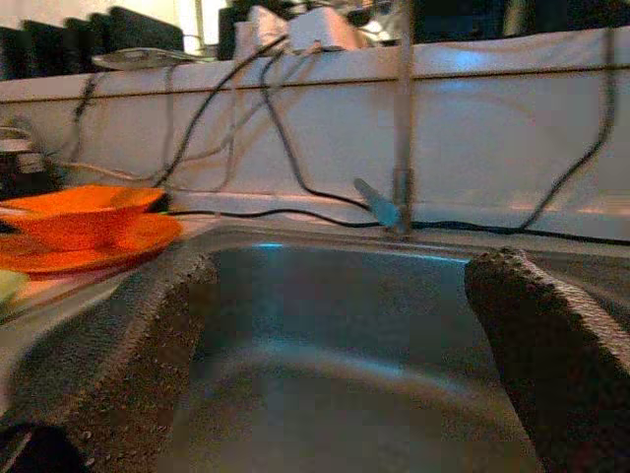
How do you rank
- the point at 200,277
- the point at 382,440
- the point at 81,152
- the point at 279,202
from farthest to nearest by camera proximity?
the point at 81,152 → the point at 279,202 → the point at 382,440 → the point at 200,277

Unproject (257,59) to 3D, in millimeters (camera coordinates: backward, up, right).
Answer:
(-532, 233, -79)

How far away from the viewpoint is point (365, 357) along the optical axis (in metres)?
0.499

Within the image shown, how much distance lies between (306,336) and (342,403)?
0.096m

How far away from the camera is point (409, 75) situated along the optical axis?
1.445 feet

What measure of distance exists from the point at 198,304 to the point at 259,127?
0.507m

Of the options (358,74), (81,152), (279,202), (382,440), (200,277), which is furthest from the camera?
(81,152)

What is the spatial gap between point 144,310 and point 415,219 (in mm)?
491

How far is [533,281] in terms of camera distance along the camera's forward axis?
0.258ft

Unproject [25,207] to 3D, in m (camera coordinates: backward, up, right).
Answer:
(-0.506, 0.032, -0.374)

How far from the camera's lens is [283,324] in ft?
1.721

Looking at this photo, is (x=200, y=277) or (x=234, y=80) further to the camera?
(x=234, y=80)

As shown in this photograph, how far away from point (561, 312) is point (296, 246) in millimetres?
437

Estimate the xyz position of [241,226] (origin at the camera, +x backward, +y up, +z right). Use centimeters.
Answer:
(-56.8, 0.9, -10.6)

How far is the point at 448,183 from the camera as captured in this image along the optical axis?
1.664 feet

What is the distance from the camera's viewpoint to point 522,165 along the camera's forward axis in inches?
18.31

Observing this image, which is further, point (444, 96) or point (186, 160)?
point (186, 160)

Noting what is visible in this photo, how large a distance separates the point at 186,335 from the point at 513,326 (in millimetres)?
68

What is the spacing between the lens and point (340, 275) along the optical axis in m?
0.492

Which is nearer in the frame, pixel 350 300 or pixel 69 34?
pixel 350 300

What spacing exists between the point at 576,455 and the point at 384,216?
0.405 m

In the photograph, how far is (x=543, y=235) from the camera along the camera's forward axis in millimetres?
471

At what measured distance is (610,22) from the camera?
0.391 meters
